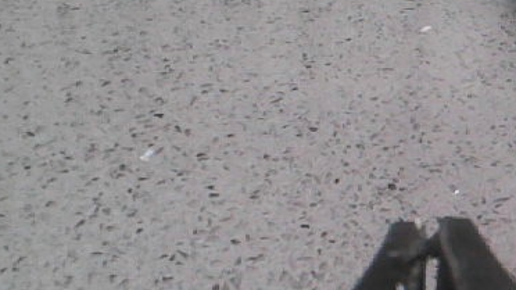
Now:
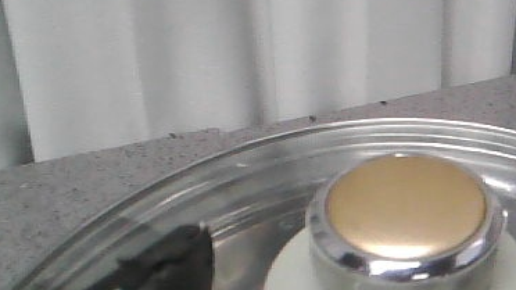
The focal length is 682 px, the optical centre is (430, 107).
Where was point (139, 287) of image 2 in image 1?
on the gripper
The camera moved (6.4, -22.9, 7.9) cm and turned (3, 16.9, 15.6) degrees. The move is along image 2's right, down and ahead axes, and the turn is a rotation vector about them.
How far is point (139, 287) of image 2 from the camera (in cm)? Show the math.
Same point in image 1: it moves with the camera, so can't triangulate
Depth by eye ≈ 8.2 cm
